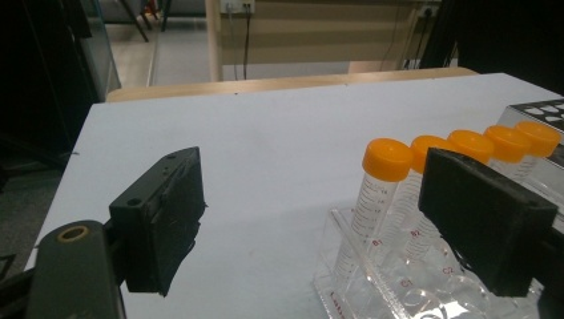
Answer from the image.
the orange cap located at (389, 156) width estimate:
2.0 centimetres.
the orange-capped tube located at (472, 145) distance from viewpoint:
13.7 centimetres.
distance from camera to the orange cap located at (389, 156):
12.5 centimetres.
